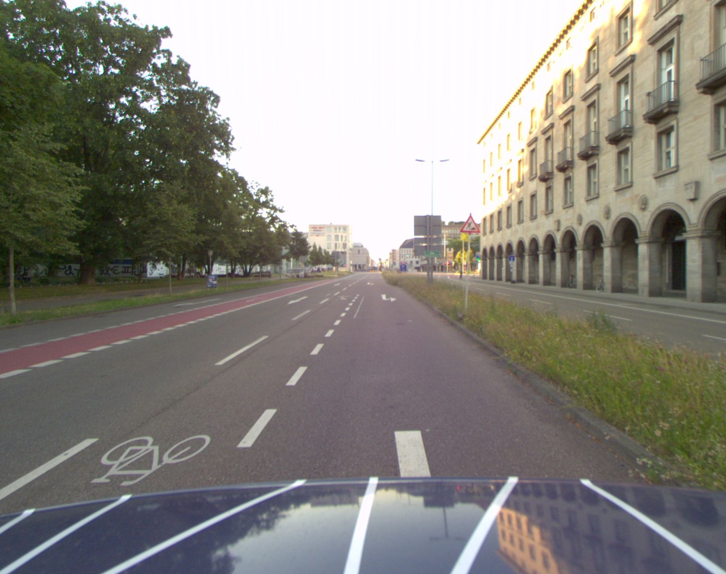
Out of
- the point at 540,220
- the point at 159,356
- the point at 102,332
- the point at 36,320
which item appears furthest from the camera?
the point at 540,220

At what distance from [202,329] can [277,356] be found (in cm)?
510

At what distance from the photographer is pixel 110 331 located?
1232cm

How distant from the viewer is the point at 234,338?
34.2 feet

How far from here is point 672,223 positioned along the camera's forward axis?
2443cm

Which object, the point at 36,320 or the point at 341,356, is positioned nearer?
the point at 341,356

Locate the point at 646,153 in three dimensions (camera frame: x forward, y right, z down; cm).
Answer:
(2191, 1554, -733)

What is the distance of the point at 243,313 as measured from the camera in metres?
16.3

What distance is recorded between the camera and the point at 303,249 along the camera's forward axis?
61637 mm

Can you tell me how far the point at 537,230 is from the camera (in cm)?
3773

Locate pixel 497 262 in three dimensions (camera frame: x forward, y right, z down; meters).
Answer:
(50.94, 16.81, -3.16)

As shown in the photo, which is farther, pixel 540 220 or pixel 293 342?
pixel 540 220

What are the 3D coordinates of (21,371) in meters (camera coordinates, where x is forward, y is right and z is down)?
(7.49, -6.00, 1.47)

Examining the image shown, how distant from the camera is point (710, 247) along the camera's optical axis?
18108 mm

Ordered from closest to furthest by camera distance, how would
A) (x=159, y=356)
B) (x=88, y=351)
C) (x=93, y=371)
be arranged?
(x=93, y=371) → (x=159, y=356) → (x=88, y=351)

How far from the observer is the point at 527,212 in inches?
1590

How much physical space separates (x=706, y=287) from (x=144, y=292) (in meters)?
32.5

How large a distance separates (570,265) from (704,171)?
21402 millimetres

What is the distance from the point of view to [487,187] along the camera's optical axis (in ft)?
181

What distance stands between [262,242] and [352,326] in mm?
33850

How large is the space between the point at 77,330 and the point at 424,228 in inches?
844

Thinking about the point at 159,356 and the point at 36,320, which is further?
the point at 36,320

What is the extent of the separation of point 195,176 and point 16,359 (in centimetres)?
2315
